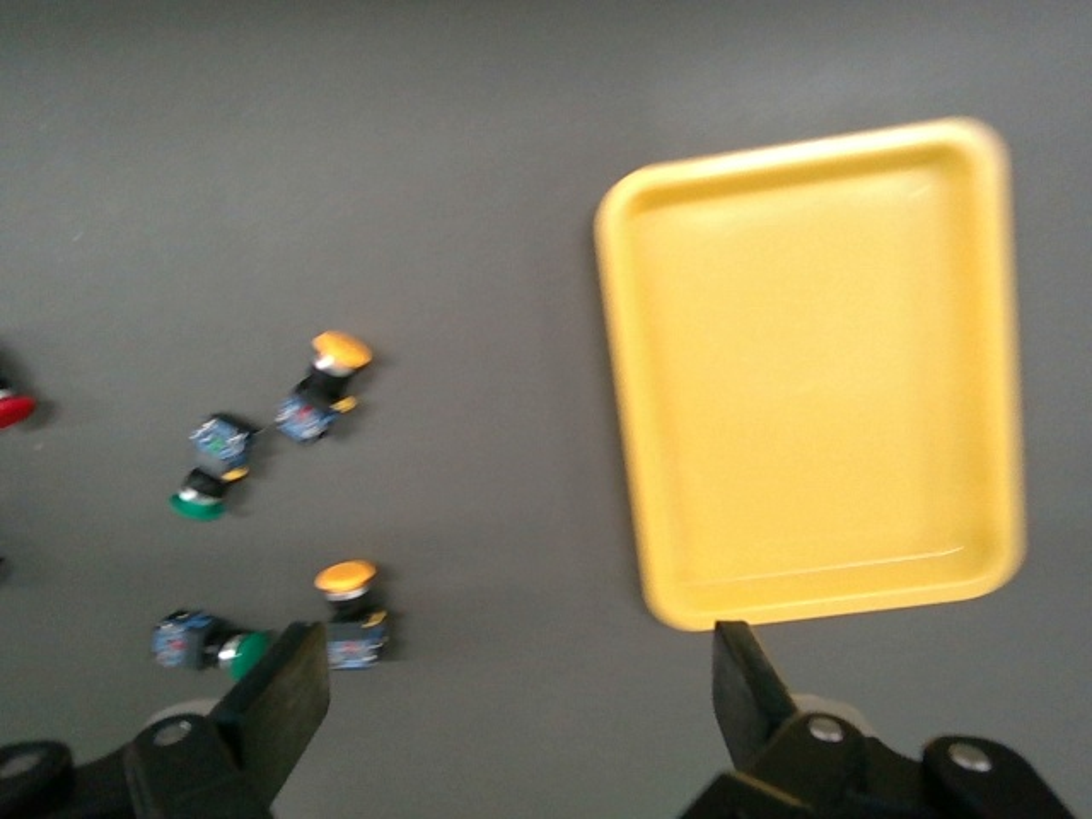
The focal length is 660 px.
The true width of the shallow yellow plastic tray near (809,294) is 27.1cm.
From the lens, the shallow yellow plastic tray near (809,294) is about 47.3cm away.
